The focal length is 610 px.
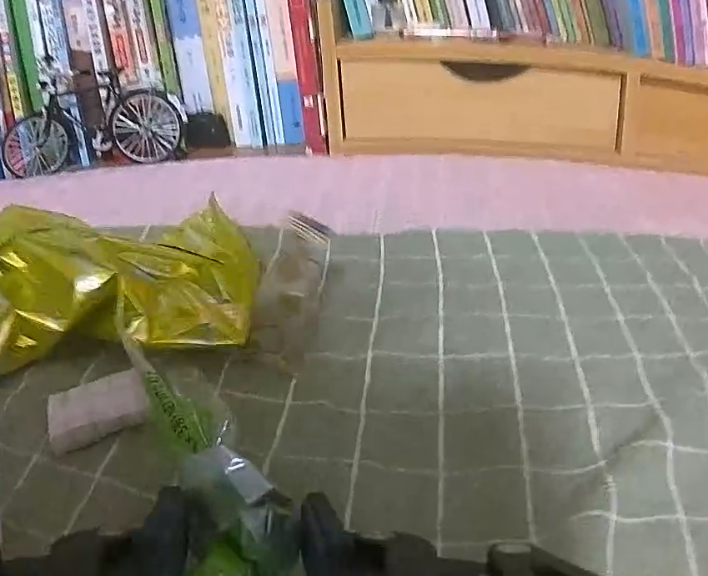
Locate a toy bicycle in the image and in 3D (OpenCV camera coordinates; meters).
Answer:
(93, 123), at (-0.233, -0.157, 0.527)

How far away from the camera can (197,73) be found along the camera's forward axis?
534 mm

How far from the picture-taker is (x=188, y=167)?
498mm

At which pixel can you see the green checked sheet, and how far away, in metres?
(585, 407), 0.230 metres

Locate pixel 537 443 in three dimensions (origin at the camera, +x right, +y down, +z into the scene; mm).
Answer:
(68, 54, 215)

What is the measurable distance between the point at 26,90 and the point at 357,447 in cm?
48.6

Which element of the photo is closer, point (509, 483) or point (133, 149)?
point (509, 483)

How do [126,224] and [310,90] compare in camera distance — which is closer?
[126,224]

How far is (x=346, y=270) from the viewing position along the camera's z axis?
326 millimetres

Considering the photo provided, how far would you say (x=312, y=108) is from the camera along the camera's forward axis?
0.509 meters

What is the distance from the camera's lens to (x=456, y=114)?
491 millimetres

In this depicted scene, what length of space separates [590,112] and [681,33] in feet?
0.383

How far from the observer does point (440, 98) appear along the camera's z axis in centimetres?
48.7

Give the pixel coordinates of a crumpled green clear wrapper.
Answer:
[227,524]

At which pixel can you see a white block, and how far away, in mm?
[95,411], 219 mm

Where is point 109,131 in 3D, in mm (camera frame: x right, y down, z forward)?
(-217, -148, 527)

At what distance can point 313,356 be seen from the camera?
0.264 m

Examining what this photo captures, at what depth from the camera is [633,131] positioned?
1.558ft

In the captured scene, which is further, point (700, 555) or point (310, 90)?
point (310, 90)

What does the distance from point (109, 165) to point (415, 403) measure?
0.410 metres

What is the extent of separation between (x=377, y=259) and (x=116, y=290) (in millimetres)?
144
